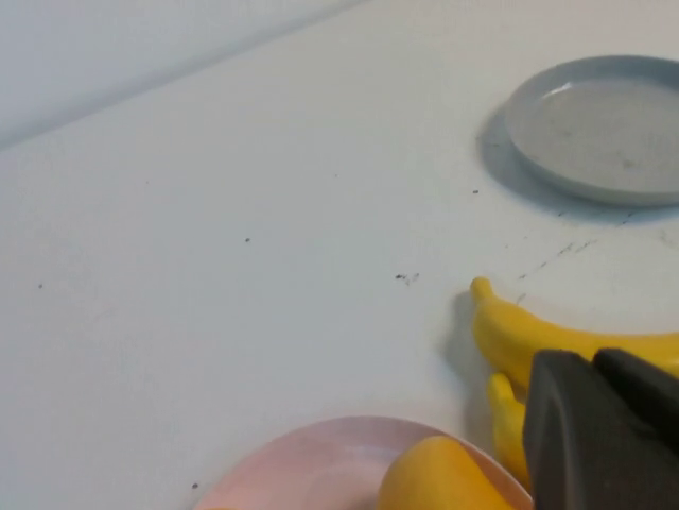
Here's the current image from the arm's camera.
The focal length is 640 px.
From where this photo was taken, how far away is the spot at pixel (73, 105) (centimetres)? Maybe 66.6 cm.
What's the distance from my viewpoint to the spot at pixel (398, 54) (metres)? Approximately 0.686 m.
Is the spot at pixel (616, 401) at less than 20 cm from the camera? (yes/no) Yes.
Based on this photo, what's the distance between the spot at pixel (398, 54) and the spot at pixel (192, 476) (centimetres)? Straight line: 49.8 cm.
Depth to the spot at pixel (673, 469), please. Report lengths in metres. 0.074 m.
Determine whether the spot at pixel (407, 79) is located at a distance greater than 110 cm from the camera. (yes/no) No.
